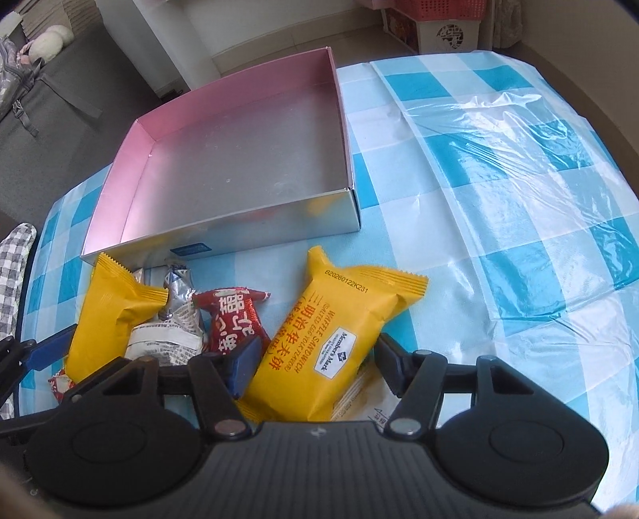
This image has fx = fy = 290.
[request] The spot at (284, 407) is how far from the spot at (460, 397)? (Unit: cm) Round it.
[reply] 10 cm
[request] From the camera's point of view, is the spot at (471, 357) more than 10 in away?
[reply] no
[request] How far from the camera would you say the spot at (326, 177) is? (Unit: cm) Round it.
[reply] 22 cm
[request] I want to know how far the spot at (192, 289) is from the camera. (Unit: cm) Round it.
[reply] 20 cm
